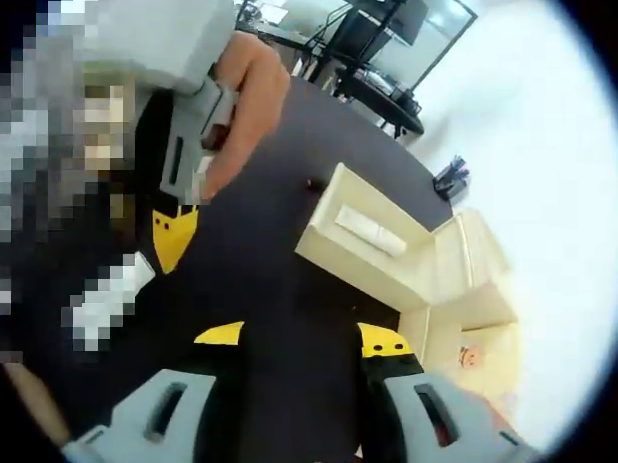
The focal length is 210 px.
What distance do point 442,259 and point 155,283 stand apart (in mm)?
352

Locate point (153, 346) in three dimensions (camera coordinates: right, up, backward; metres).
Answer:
(-0.135, -0.102, -0.128)

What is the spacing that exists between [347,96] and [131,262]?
1.322 metres

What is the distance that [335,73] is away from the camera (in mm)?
889

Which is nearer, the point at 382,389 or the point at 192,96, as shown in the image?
the point at 382,389

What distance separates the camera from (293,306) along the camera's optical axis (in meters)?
0.212

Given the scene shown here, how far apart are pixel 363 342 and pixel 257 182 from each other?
0.776 ft

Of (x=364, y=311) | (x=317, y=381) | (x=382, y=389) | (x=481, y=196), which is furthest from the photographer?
(x=481, y=196)

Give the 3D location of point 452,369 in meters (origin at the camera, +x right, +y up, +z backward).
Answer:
(0.191, -0.183, -0.187)

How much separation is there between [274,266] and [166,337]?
0.136 metres

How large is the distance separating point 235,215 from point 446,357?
0.337 meters

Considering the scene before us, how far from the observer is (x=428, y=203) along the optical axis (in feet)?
1.658

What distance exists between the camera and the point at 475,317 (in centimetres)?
21.2

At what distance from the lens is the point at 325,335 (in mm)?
211

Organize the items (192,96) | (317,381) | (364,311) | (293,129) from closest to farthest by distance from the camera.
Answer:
(192,96)
(317,381)
(364,311)
(293,129)

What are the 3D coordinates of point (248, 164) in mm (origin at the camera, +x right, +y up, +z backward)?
(-85, 94, -280)

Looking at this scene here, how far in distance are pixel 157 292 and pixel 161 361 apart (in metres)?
0.065

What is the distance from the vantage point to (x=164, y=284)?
6.32 inches

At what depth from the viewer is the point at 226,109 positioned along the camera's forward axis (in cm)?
8.9

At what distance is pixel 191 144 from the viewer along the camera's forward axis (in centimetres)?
8.9

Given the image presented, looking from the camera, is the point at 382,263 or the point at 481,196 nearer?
the point at 382,263

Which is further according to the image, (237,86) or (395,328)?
(395,328)

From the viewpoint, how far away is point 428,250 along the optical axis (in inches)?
11.83
